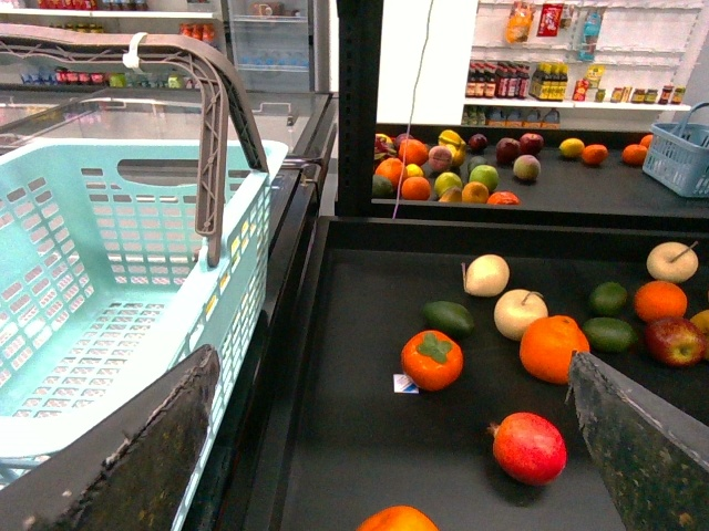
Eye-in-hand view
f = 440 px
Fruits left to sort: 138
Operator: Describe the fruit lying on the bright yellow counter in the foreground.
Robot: The counter is black, not yellow.
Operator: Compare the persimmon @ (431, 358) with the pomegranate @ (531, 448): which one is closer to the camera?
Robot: pomegranate
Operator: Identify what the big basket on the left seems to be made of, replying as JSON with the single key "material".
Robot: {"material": "plastic"}
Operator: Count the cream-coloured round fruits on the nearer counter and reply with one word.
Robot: Three
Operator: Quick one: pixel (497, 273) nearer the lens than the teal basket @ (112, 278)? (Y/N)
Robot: N
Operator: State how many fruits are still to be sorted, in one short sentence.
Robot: There are 138 fruits left to sort.
